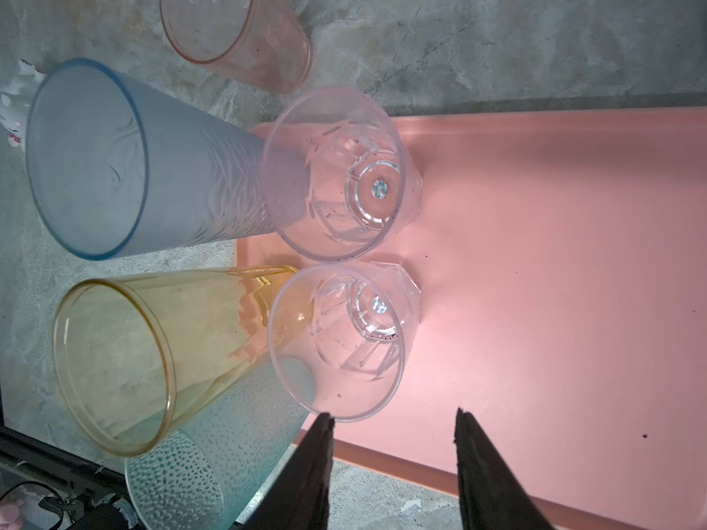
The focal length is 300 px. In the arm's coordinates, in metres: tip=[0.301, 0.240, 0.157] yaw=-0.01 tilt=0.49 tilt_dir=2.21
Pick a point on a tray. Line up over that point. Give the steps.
Tray: pixel (594, 250)
Going straight down, the gripper lands at: (447, 308)
Offset right in the image ≈ 0.097 m
Offset up in the image ≈ 0.044 m
Image right, in the arm's axes = (cos(yaw), sin(yaw)) = (cos(-0.01), sin(-0.01)) = (1.000, -0.010)
Image up, in the arm's axes = (-sin(yaw), cos(yaw)) = (0.010, 1.000)
Move = offset right × image right + offset up × image up = 0.097 × (1.000, -0.010) + 0.044 × (0.010, 1.000) = (0.097, 0.043) m
Target = tip + move = (0.301, 0.240) + (0.097, 0.043) = (0.398, 0.283) m
Length of the move = √(0.097² + 0.043²) = 0.106 m
Lined up before the move (within 0.02 m)? 0.106 ≥ 0.02, so no
